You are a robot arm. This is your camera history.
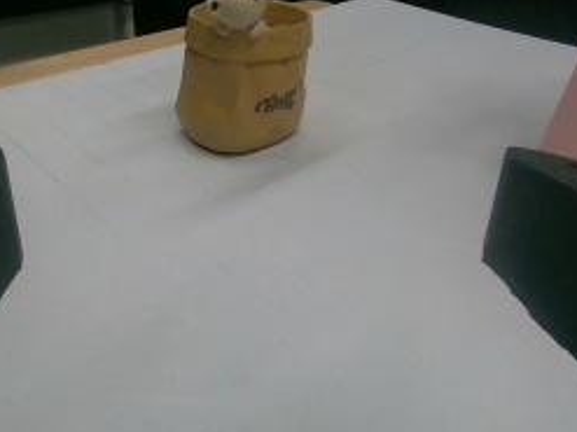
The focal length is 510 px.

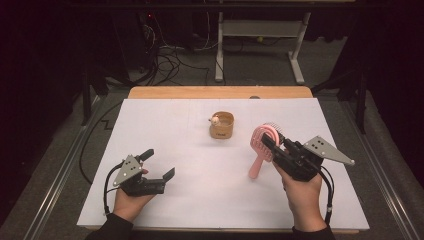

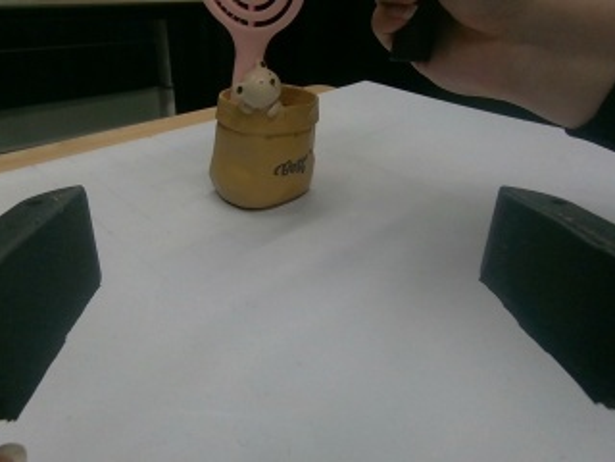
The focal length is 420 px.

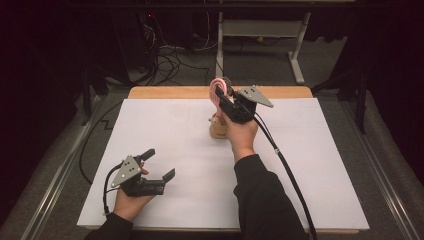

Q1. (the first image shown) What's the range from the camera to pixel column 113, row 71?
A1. 41.9 cm, roughly.

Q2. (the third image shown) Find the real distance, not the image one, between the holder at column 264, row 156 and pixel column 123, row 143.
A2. Straight line: 20.8 cm.

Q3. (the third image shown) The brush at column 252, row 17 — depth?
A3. I'd say 27.3 cm.

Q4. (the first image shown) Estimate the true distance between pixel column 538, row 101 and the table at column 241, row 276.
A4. 32.4 cm

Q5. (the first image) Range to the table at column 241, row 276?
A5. Around 23.1 cm.

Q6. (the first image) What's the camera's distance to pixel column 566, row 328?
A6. The camera is 8.4 cm from pixel column 566, row 328.

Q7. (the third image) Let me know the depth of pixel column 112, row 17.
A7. Looks like 108.4 cm.

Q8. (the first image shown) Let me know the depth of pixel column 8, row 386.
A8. Its depth is about 17.1 cm.

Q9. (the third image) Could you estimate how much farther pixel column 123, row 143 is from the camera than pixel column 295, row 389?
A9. Pixel column 123, row 143 is farther by 23.5 cm.

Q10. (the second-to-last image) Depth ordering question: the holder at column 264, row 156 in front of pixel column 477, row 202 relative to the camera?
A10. yes

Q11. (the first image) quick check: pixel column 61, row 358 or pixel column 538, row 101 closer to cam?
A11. It's pixel column 61, row 358.

